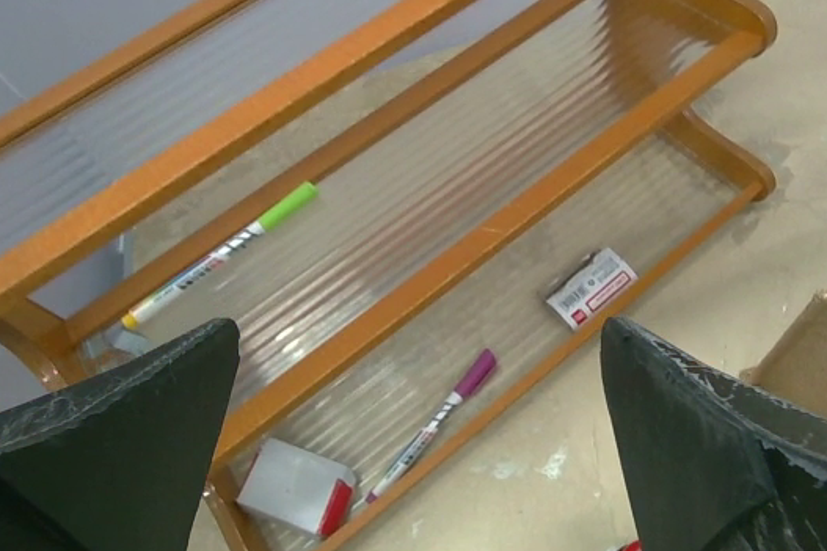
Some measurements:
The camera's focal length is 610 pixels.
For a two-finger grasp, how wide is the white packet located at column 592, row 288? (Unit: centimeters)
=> 3.4 centimeters
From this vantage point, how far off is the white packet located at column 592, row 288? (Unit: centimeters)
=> 48.0 centimeters
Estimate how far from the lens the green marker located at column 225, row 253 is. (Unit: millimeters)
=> 383 millimeters
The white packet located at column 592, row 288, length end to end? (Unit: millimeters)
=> 70 millimeters
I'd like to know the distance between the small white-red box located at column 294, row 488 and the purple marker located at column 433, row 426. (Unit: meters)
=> 0.109 meters
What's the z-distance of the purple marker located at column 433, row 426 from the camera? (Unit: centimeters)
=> 45.3 centimeters
